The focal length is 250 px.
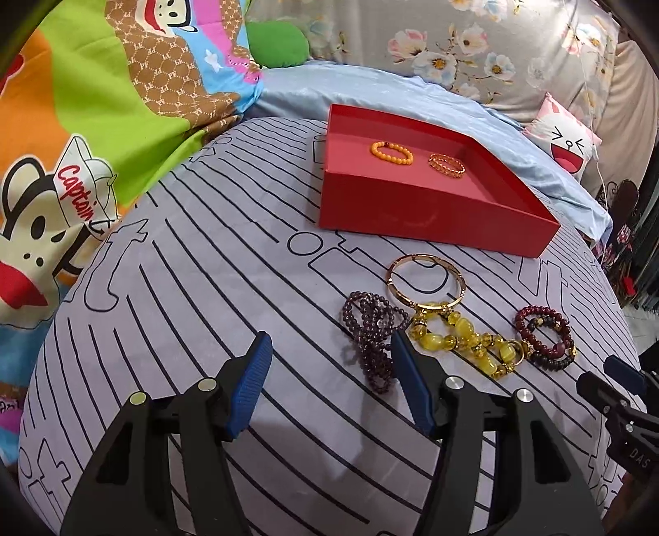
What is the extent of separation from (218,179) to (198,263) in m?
0.11

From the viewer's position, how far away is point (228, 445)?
90 millimetres

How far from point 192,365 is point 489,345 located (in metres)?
0.18

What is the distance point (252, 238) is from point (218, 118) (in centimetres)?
30.7

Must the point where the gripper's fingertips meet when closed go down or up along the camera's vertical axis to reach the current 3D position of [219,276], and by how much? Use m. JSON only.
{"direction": "up", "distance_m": 0.029}

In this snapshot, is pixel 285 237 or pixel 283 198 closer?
pixel 285 237

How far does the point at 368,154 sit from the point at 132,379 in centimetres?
33.6

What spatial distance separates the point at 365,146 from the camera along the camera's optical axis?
0.32 metres

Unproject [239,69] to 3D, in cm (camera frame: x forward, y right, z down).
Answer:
(42.5, -20.7, -45.7)

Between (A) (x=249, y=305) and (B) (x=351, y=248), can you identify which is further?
(B) (x=351, y=248)

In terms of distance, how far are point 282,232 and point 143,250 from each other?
4.41 inches

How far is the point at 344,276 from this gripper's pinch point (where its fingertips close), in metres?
0.05

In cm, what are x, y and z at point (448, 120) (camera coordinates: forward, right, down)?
(46.0, 27.1, -33.5)

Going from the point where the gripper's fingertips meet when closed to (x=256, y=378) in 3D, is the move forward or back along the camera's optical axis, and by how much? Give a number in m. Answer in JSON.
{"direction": "back", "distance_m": 0.038}

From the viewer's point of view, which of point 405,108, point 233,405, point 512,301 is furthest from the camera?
point 405,108

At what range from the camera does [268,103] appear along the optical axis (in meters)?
0.43

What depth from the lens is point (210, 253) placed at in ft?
0.54

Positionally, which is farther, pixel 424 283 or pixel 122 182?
pixel 122 182

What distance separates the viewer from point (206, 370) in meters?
0.11

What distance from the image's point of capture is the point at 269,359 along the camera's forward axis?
11.3 cm

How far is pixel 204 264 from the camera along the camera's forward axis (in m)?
0.16

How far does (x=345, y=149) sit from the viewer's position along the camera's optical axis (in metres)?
0.31

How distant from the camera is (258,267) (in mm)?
162

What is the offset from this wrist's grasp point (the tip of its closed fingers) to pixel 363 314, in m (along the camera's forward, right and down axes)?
(0.016, 0.020, -0.007)

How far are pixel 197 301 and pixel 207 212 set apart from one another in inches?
3.51

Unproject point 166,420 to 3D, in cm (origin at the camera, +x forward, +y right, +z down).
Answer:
(5.8, -5.3, 4.9)

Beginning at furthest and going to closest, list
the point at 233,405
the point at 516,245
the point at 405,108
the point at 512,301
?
1. the point at 405,108
2. the point at 516,245
3. the point at 512,301
4. the point at 233,405
